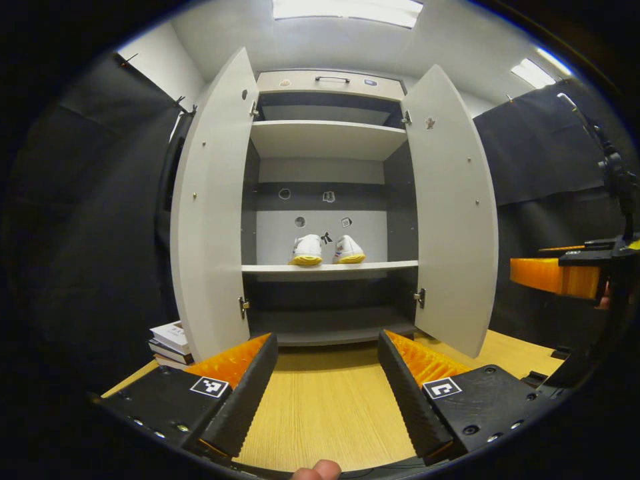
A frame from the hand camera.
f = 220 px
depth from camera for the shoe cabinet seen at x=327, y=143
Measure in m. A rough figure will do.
0.64
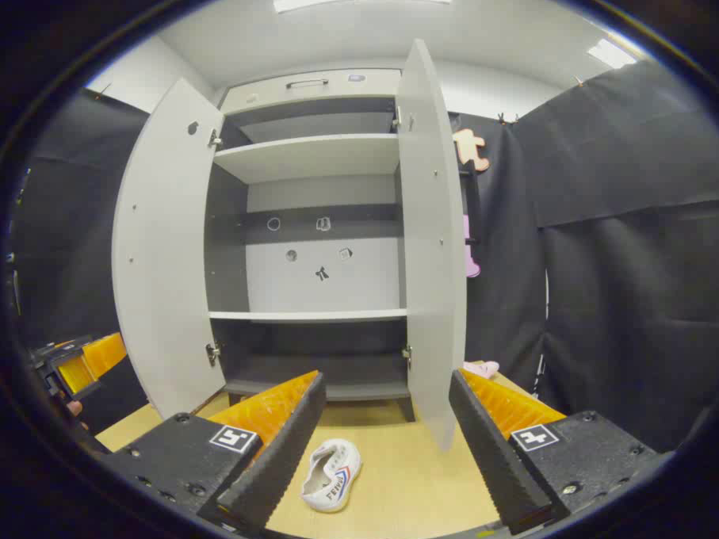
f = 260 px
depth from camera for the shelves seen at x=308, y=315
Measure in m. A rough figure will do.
0.50
